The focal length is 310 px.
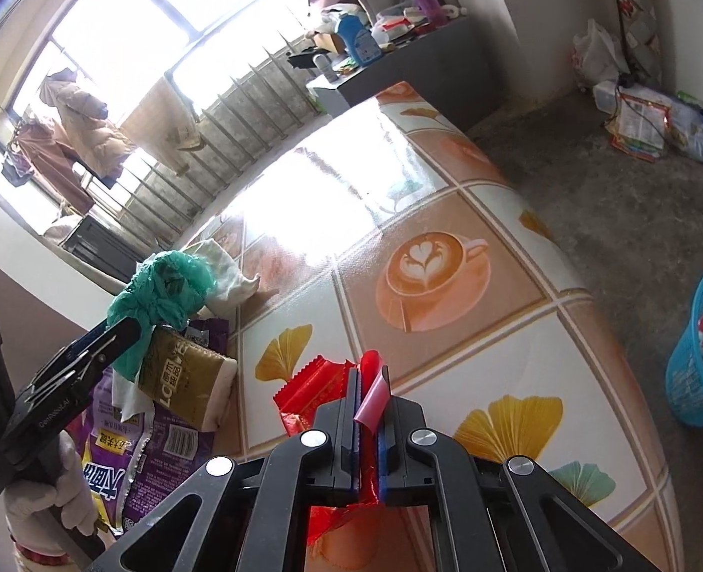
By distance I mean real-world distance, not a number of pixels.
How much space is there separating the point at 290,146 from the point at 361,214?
1.916m

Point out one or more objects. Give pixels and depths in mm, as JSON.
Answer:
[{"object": "red wrapper", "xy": [309, 390], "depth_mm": 149}, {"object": "table", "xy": [464, 355], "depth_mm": 125}, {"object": "gold tissue pack", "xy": [189, 380], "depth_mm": 178}]

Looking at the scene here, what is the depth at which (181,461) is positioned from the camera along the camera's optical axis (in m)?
0.178

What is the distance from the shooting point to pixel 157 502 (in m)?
0.153

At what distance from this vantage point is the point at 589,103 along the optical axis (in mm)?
726

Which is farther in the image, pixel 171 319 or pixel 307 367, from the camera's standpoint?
pixel 171 319

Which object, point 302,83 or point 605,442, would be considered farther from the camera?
point 302,83

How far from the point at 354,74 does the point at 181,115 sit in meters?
1.605

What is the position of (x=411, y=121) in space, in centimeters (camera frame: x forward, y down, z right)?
(26.7, -16.2, 5.6)

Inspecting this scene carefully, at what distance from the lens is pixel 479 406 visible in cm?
10.9

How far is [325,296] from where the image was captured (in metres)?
0.196

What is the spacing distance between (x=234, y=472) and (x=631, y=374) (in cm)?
15.4

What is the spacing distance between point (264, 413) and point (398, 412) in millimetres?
114

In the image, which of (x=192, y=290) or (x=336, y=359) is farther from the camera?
(x=192, y=290)

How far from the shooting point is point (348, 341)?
166 mm

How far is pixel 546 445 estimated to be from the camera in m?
0.086

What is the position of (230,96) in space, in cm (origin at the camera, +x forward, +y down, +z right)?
(176.4, -135.4, -88.2)

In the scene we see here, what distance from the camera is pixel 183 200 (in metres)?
2.160
